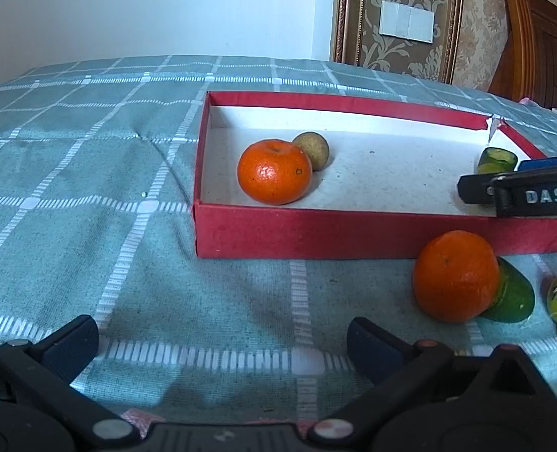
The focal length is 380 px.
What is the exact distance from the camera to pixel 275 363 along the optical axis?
0.469ft

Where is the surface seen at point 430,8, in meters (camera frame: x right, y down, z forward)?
(0.420, -0.560, 0.813)

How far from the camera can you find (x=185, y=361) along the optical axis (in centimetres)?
13.9

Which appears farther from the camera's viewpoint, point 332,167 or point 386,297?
point 332,167

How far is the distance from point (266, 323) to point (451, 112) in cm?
31.3

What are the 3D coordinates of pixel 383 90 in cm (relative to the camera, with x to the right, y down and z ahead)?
(16.0, -19.7, 51.8)

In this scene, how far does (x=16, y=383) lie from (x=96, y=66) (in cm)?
61.7

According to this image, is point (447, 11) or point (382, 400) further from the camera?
point (447, 11)

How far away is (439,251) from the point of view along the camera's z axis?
161 mm

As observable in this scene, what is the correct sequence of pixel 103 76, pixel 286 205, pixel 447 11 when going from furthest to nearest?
pixel 447 11 > pixel 103 76 > pixel 286 205

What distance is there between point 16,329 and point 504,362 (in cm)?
18.5

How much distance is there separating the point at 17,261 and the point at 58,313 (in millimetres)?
52

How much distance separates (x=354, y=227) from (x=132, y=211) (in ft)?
0.427

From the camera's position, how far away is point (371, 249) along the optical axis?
0.636ft

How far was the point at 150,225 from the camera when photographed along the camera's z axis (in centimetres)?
20.8

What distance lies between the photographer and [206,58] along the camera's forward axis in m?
0.592

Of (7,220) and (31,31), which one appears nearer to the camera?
(7,220)

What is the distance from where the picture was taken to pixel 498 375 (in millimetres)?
82

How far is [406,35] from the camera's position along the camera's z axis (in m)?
0.835

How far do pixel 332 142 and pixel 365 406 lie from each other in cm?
27.2

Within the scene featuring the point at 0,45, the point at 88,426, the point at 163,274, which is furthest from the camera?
the point at 0,45

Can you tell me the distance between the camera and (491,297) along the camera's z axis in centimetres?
15.5

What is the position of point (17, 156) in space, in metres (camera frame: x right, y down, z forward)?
(-0.222, -0.062, 0.263)
